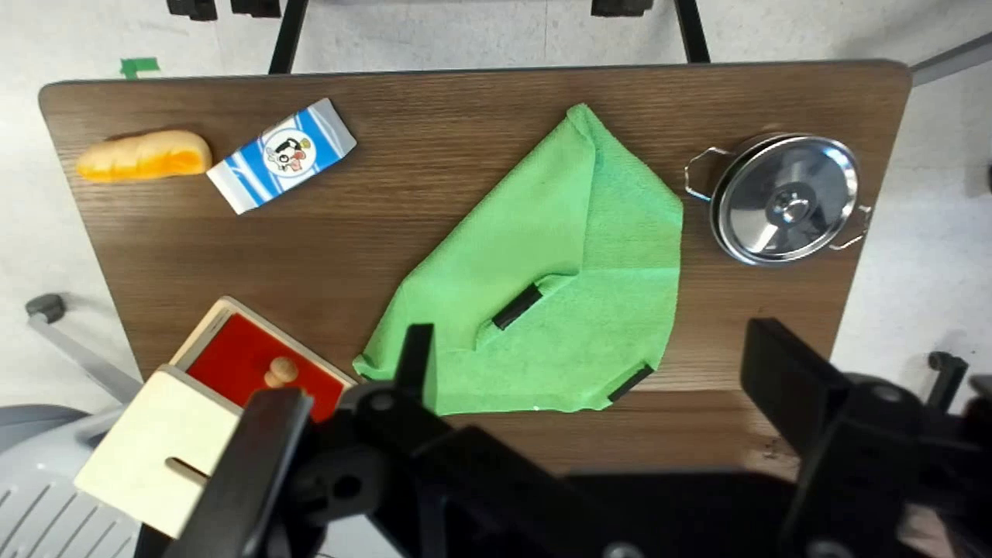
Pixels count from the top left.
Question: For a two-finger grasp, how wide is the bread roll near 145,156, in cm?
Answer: 3.3 cm or so.

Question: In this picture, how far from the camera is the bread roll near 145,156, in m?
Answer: 0.416 m or so.

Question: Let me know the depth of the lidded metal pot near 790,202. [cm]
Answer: Estimated at 41.0 cm.

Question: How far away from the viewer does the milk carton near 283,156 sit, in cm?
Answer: It's 39.4 cm away.

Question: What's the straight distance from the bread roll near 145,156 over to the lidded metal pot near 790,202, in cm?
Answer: Somewhere around 47.0 cm.

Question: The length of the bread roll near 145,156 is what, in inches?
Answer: It comes to about 4.0 in.

